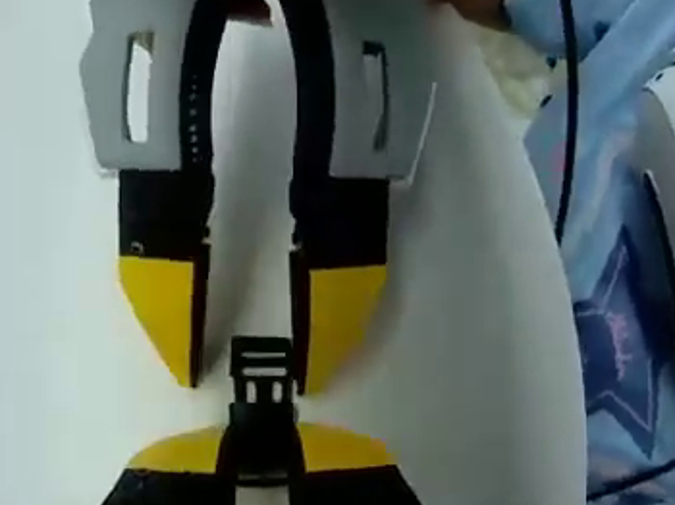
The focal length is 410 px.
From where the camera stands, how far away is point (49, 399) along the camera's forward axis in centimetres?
11.0

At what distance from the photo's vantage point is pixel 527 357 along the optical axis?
0.15 m

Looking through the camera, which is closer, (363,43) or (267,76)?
(363,43)

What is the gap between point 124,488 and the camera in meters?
0.07

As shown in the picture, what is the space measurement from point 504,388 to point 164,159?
14.4cm

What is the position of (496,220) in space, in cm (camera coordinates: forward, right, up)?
(17.4, 7.2, 1.3)

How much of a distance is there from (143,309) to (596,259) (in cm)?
24.1

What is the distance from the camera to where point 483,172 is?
18.2cm

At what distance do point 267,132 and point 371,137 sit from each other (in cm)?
8.0

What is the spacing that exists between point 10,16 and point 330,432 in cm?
29.4

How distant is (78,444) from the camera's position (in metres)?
0.11

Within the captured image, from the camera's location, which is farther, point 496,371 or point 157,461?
point 496,371

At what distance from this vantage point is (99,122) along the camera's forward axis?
8.4 centimetres

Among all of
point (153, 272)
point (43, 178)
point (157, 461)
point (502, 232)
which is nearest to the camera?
point (157, 461)

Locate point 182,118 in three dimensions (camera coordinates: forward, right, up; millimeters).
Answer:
(89, -36, 32)

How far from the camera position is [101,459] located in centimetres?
10.8

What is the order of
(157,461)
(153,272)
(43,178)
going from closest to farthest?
(157,461) < (153,272) < (43,178)

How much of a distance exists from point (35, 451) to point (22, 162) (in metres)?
0.12

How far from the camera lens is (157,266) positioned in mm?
100

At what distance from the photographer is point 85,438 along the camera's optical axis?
10.9cm

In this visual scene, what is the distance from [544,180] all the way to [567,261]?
61mm

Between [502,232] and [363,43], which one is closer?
[363,43]

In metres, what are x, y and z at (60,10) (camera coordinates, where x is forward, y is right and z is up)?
(0.174, -0.160, 0.150)
